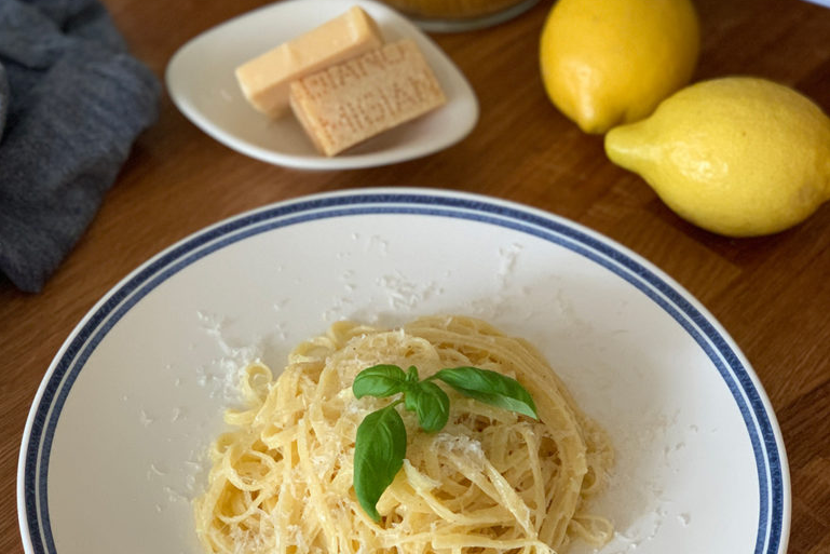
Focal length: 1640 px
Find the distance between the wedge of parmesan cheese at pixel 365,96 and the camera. 0.708 metres
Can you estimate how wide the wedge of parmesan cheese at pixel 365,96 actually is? 0.034 metres
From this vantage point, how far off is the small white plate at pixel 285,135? 0.735 metres
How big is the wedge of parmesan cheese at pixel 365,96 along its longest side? 0.061 metres
